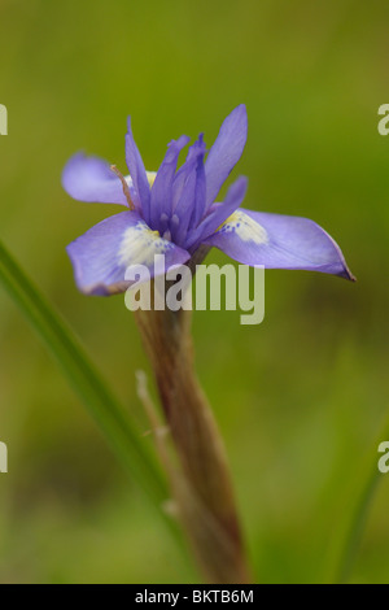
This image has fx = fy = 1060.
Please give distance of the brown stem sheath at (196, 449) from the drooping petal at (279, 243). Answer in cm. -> approx. 3.3 centimetres
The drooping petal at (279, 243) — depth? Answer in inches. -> approx. 5.6 inches
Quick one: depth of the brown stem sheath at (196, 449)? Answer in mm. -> approx. 153 millimetres
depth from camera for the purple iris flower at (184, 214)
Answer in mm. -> approx. 138 millimetres
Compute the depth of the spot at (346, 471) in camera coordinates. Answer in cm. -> approx. 20.1 centimetres
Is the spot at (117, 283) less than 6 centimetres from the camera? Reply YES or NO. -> NO
